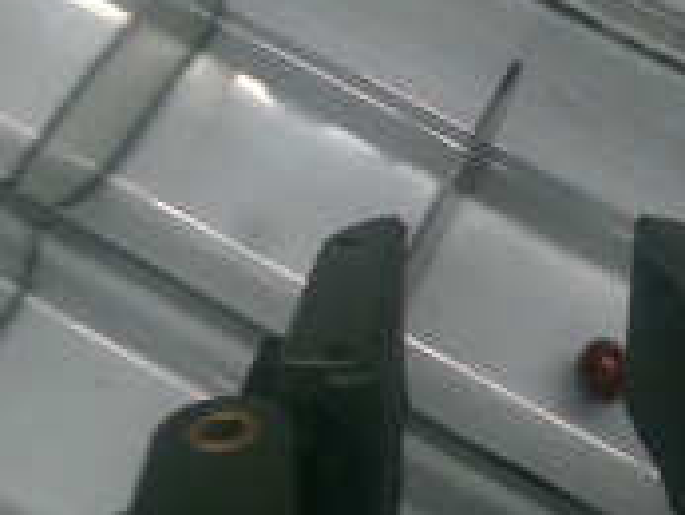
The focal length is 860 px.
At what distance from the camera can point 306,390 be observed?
0.240 feet

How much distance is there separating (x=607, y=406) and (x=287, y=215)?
2.63 inches

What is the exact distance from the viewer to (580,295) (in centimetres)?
15.4

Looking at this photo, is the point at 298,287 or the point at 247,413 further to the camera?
the point at 298,287

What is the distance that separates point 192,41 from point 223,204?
32mm

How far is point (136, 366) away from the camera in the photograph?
6.03 inches

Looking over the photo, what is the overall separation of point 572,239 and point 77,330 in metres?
0.09

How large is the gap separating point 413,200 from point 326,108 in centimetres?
2.4

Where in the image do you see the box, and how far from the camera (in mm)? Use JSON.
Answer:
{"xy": [184, 156], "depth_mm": 163}

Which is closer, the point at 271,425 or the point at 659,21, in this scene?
the point at 271,425

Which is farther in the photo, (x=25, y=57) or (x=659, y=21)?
(x=25, y=57)

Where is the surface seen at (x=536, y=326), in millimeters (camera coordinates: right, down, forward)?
(35, 12, 153)

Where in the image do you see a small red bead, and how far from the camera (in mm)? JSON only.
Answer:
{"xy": [599, 366], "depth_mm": 147}

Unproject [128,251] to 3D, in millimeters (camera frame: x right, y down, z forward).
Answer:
(-37, -1, 155)

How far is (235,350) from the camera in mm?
153

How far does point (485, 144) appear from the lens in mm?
159

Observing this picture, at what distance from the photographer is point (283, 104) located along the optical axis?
165 millimetres

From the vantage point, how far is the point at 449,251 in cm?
15.7

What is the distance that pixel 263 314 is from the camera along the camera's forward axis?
154 mm
